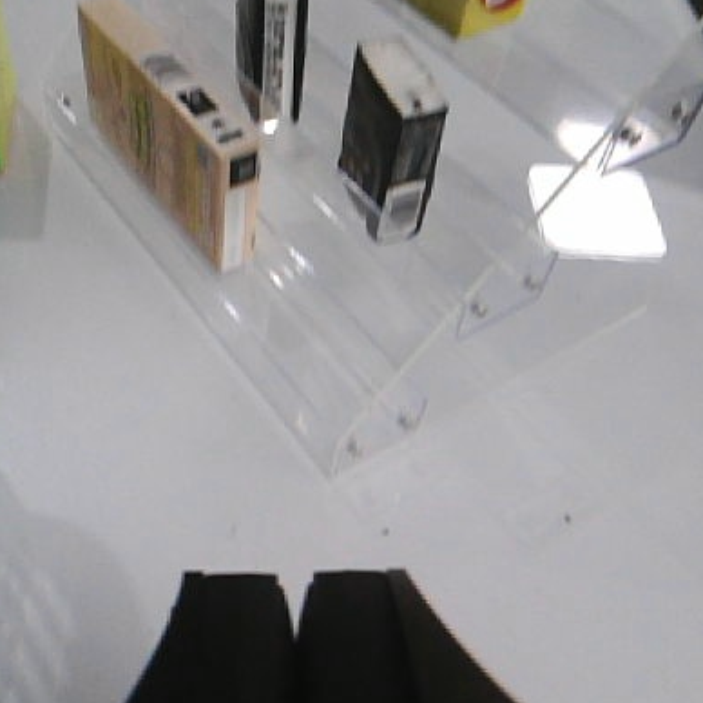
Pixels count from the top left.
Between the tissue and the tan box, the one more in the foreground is the tissue.
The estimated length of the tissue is 3.2 inches.
